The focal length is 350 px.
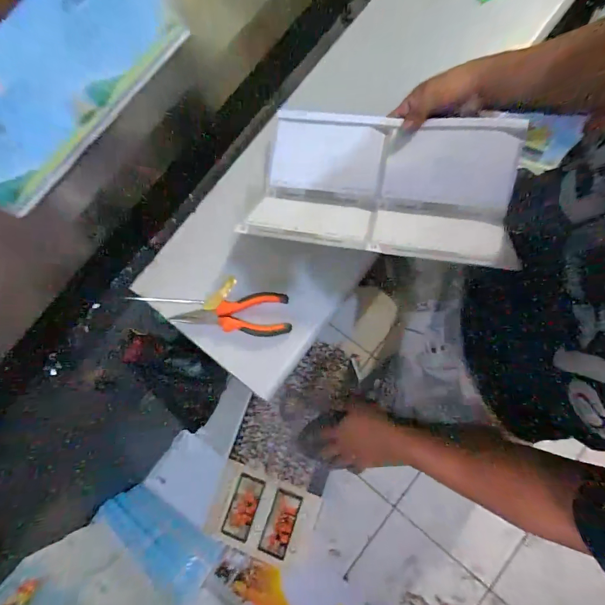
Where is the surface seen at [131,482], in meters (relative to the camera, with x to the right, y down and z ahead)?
(-0.489, 0.515, 0.992)

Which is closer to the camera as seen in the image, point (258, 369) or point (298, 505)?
point (258, 369)

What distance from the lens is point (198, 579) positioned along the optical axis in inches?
36.43

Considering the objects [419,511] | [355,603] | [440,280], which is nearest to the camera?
[440,280]

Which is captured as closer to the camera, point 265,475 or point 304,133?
point 304,133

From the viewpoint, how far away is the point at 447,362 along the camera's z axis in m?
0.510

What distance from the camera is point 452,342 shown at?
0.511 m

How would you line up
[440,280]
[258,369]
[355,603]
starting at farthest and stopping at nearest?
[355,603], [440,280], [258,369]

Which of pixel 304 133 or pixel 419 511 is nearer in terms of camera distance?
pixel 304 133

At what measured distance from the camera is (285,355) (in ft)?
1.515

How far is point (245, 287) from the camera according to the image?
18.51 inches

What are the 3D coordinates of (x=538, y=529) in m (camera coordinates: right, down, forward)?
(0.251, 0.241, 0.367)

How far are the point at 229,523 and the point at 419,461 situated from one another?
2.580 ft

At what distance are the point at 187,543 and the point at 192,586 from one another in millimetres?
96

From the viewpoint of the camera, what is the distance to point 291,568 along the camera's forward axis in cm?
99.7

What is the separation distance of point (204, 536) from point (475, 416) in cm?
90.1

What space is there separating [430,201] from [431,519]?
1141 mm

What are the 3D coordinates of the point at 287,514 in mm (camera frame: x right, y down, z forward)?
(-44, 626, 1021)

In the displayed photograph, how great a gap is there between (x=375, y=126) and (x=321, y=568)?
1.139 m

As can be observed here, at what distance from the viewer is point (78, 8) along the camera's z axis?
39.0 centimetres

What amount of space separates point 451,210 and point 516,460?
0.318 m

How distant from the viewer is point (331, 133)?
46.1cm

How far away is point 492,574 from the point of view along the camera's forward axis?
100.7 centimetres
